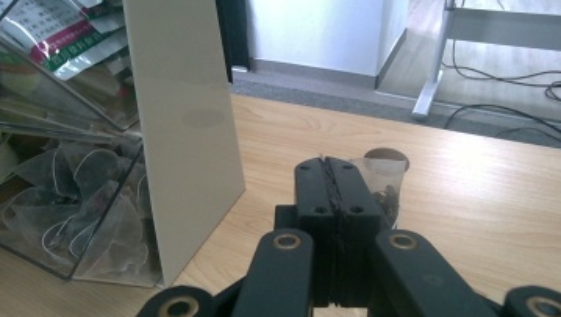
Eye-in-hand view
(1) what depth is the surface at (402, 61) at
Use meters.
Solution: 2.022m.
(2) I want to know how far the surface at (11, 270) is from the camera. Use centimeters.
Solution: 29.5cm.
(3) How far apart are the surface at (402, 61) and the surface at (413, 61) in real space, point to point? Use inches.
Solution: 2.5in.
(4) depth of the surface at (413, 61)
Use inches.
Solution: 79.2in.
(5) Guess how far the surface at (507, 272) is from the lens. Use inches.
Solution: 10.1in.
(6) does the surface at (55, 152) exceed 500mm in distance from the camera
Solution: No.
